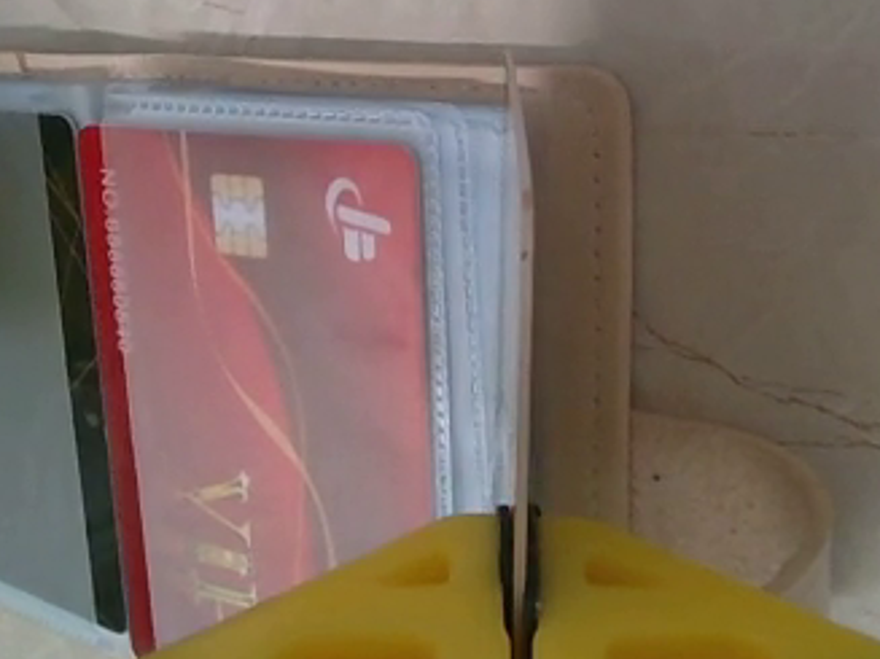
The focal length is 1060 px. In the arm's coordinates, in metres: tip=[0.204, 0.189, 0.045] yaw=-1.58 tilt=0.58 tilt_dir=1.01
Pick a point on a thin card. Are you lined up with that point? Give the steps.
Thin card: pixel (512, 307)
Spot straight below the gripper: (677, 423)
Error right in the image ≈ -0.018 m
Error up in the image ≈ 0.014 m
Image right, in the arm's axes = (cos(yaw), sin(yaw)) = (cos(-1.58), sin(-1.58)) = (-0.009, -1.000)
Image up, in the arm's axes = (-sin(yaw), cos(yaw)) = (1.000, -0.009)
Move = error right * image right + error up * image up = -0.018 * (-0.009, -1.000) + 0.014 * (1.000, -0.009) = (0.014, 0.018) m
Target = tip + move = (0.204, 0.189) + (0.014, 0.018) = (0.218, 0.207) m
Length of the move = sqrt(0.014^2 + 0.018^2) = 0.023 m
Lined up (within 0.02 m)? 0.023 >= 0.02, so no
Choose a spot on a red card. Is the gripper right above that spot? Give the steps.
Red card: pixel (262, 359)
Spot straight below the gripper: (677, 423)
Error right in the image ≈ -0.055 m
Error up in the image ≈ 0.002 m
Image right, in the arm's axes = (cos(yaw), sin(yaw)) = (cos(-1.58), sin(-1.58)) = (-0.009, -1.000)
Image up, in the arm's axes = (-sin(yaw), cos(yaw)) = (1.000, -0.009)
Move = error right * image right + error up * image up = -0.055 * (-0.009, -1.000) + 0.002 * (1.000, -0.009) = (0.002, 0.055) m
Target = tip + move = (0.204, 0.189) + (0.002, 0.055) = (0.206, 0.244) m
Length of the move = sqrt(0.002^2 + 0.055^2) = 0.055 m
Lined up (within 0.02 m)? 0.055 >= 0.02, so no
